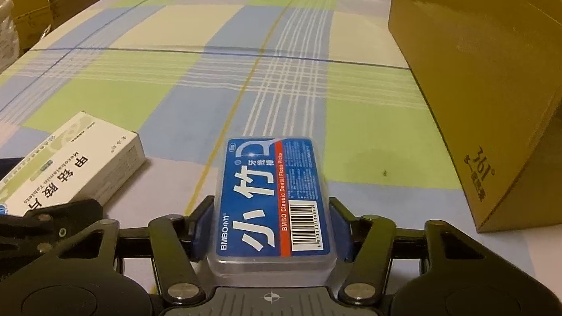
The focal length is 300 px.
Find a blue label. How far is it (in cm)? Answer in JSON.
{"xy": [272, 214], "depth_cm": 11.7}
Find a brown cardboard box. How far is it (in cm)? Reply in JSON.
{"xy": [498, 56], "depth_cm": 13.6}
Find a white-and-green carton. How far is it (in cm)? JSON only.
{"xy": [89, 158], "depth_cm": 16.5}
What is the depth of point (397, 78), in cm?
29.6
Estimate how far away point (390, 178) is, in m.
0.190
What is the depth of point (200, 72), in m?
0.301
